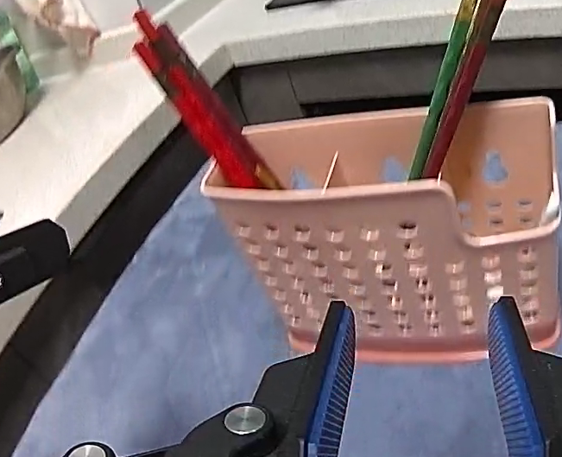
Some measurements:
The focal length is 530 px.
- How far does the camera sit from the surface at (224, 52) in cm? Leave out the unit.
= 75.3
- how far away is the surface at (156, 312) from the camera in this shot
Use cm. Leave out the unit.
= 45.8
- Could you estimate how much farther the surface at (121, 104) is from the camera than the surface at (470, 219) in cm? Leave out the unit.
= 38.4
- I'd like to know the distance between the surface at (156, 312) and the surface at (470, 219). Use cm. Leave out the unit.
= 27.9
